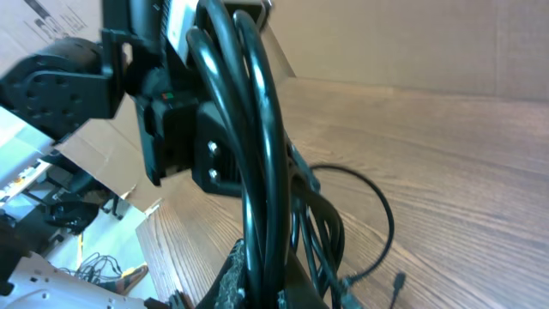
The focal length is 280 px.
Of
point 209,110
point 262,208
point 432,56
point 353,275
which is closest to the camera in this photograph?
point 262,208

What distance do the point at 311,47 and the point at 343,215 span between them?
0.573 m

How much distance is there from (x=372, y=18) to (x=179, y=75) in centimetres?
59.6

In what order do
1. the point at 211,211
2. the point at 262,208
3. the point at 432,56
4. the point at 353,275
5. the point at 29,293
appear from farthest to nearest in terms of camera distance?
the point at 211,211 > the point at 432,56 > the point at 353,275 > the point at 29,293 > the point at 262,208

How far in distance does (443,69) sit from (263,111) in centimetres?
68.8

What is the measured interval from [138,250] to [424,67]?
2491mm

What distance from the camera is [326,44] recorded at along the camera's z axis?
0.832 meters

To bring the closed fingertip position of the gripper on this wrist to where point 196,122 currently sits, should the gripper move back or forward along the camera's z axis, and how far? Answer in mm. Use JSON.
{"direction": "forward", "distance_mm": 76}

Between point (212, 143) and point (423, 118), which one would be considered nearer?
point (212, 143)

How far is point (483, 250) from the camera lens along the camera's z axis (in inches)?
15.93

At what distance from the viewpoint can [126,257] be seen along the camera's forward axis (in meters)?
2.386

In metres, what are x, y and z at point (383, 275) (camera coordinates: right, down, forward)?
(0.181, 0.200, 0.453)

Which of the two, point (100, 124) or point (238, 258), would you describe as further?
point (100, 124)

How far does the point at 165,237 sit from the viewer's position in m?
0.830

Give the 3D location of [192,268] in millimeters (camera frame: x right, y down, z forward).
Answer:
(-197, 285, 687)

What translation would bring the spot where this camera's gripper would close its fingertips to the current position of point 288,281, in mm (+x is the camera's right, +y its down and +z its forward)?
(4, -4, -29)

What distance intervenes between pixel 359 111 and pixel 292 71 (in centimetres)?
43.7

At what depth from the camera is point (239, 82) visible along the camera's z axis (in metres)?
0.072

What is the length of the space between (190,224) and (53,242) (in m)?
3.518

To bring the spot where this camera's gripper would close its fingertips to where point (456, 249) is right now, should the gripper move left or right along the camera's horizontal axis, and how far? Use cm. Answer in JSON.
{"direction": "right", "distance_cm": 28.3}

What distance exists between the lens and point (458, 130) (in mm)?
561

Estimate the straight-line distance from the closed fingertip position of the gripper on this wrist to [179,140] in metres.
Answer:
0.107

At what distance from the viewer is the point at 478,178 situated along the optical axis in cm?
47.8

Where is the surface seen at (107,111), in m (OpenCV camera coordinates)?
(-0.130, -0.033, 0.219)

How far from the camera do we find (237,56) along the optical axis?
7.4cm

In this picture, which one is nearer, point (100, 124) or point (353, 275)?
point (353, 275)

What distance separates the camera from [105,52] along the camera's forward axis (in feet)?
0.681
